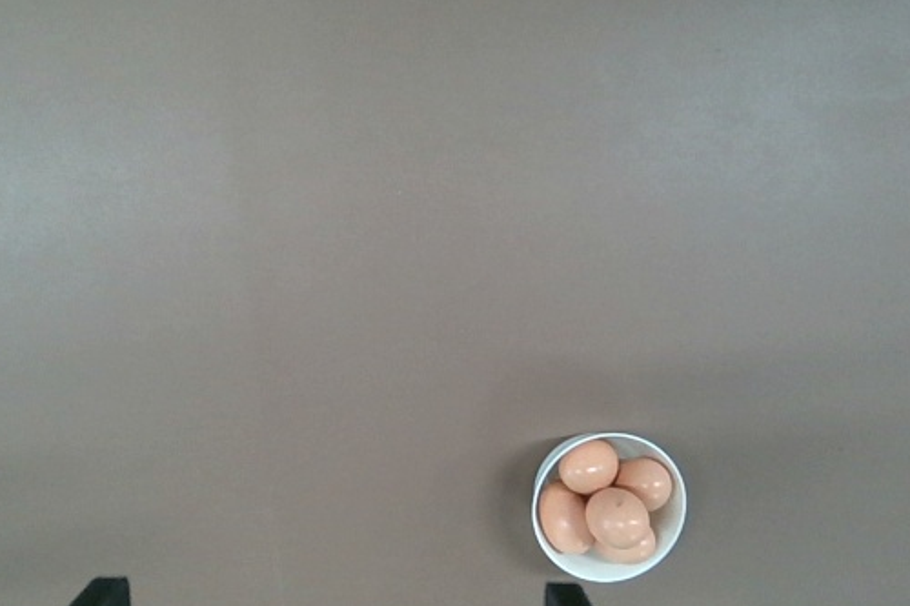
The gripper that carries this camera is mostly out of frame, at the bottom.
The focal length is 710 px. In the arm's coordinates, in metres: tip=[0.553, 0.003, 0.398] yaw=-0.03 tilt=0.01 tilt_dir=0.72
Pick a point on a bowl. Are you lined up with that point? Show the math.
Bowl: at (590, 566)
Where the gripper would land: (367, 363)
Offset right in the image ≈ 0.169 m
Offset up in the image ≈ -0.156 m
Image right, in the arm's axes = (cos(yaw), sin(yaw)) = (cos(-0.03), sin(-0.03)) = (1.000, -0.030)
Image up, in the arm's axes = (-sin(yaw), cos(yaw)) = (0.030, 1.000)
Move = offset right × image right + offset up × image up = 0.169 × (1.000, -0.030) + (-0.156) × (0.030, 1.000) = (0.164, -0.161) m
Target = tip + move = (0.553, 0.003) + (0.164, -0.161) = (0.717, -0.158) m
Distance to move = √(0.164² + (-0.161)²) = 0.230 m
Lined up (within 0.02 m)? 0.230 ≥ 0.02, so no
